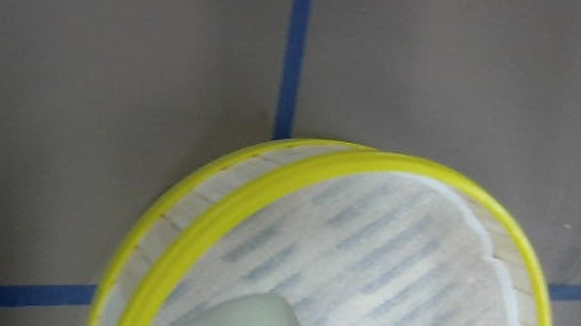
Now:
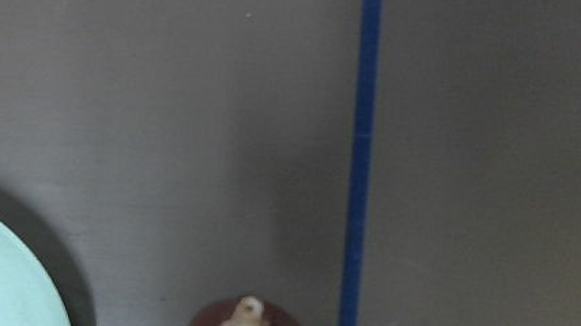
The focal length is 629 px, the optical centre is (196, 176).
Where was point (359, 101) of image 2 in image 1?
out of view
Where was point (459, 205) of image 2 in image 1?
out of view
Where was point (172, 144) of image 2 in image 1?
out of view
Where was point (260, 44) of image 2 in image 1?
out of view
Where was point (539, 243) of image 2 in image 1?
out of view
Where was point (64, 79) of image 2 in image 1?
out of view
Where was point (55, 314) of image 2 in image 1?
out of view
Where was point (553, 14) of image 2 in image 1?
out of view
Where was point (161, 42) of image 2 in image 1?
out of view
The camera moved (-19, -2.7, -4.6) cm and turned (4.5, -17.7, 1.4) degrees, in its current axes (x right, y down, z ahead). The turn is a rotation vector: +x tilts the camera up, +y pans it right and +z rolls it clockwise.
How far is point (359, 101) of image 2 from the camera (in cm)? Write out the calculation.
Same point in image 1: out of view, so can't triangulate
Estimated depth ≈ 32.8 cm
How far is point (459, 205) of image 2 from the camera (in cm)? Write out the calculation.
Same point in image 1: out of view, so can't triangulate
Estimated depth ≈ 33.3 cm
